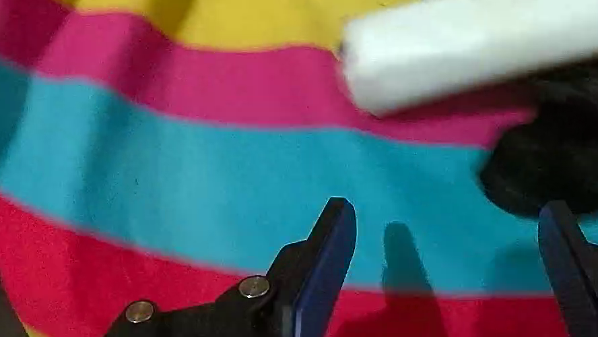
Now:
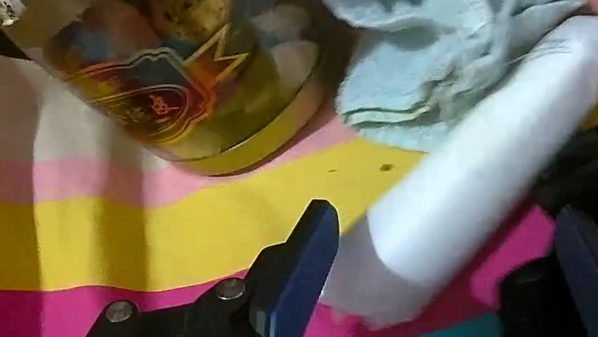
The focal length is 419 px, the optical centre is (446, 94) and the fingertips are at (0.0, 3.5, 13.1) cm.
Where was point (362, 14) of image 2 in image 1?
out of view
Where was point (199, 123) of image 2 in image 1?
out of view
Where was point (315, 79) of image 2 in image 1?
out of view
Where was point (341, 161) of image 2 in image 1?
[390, 0]
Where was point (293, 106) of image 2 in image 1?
out of view
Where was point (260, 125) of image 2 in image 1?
out of view
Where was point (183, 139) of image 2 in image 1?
out of view
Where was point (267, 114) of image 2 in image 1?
out of view
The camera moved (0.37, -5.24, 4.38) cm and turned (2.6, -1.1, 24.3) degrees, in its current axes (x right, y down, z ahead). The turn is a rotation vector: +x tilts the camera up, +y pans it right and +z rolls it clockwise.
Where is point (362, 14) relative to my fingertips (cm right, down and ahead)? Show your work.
Match in image 1: out of view, so can't triangulate
Depth by eye ~ 14.7 cm
Right of the camera = (x - centre x) * depth / focal length = (362 - 446) * 14.7 / 419 = -2.9 cm
Down from the camera = (y - centre y) * depth / focal length = (14 - 94) * 14.7 / 419 = -2.8 cm
Offset = (right, down, depth) - fingertips = (-2.9, -2.8, 14.7) - (0.0, 3.5, 13.1) = (-2.9, -6.3, 1.6) cm
If I closed now, would that point be between the fingertips? no
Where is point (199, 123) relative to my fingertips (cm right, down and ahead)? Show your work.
Match in image 1: out of view, so can't triangulate
Depth by eye ~ 14.0 cm
Right of the camera ~ -9.4 cm
Down from the camera ~ 1.1 cm
Offset = (right, down, depth) - fingertips = (-9.4, 1.1, 14.0) - (0.0, 3.5, 13.1) = (-9.4, -2.4, 0.9) cm
If I closed now, would that point be between the fingertips? no
